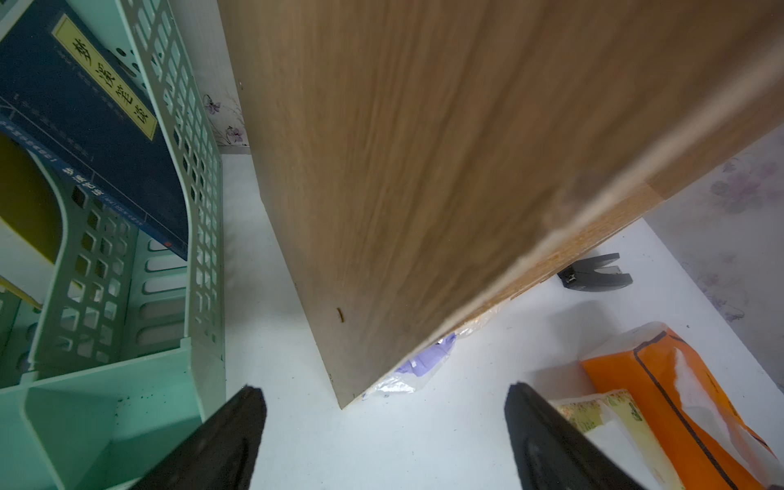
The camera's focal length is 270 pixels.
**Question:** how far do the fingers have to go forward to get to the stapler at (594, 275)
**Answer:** 272 mm.

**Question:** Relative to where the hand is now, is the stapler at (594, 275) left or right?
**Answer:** Right.

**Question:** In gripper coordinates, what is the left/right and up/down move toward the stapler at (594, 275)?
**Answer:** 301 mm right, 133 mm down.

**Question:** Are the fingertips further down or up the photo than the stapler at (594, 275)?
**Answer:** Down.

